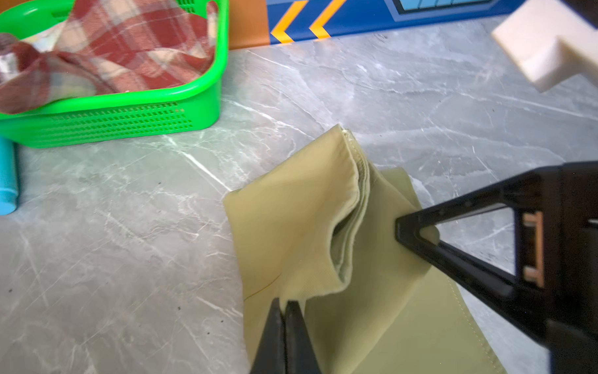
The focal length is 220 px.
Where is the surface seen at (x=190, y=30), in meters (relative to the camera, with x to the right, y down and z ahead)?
(-0.178, -0.239, 0.347)

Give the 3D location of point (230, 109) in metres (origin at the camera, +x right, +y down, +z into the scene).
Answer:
(-0.116, -0.122, 0.363)

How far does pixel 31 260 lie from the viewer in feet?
0.813

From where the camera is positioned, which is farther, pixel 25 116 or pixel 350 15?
pixel 350 15

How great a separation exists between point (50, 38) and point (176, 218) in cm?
34.2

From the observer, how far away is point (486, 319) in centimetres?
23.5

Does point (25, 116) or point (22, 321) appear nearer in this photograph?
point (22, 321)

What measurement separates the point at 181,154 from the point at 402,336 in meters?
0.344

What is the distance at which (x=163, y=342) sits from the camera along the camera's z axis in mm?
216

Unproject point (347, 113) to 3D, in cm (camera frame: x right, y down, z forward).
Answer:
(7.7, -11.2, 36.2)

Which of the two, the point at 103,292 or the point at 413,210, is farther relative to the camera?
the point at 103,292

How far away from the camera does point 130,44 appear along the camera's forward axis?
0.324 meters

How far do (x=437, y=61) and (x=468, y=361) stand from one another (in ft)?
1.419

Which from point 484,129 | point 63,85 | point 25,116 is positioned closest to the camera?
point 63,85

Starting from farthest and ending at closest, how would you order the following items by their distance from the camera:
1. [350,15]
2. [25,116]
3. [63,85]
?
[350,15], [25,116], [63,85]

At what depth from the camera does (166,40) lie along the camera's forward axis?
0.347 meters

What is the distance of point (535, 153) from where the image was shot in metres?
0.330

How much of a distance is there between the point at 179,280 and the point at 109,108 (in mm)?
215

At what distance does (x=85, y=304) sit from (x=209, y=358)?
0.152m

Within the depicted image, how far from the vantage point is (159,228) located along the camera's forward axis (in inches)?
10.58

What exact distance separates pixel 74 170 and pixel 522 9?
478mm

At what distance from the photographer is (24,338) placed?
0.213 meters

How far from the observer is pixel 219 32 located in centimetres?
29.7
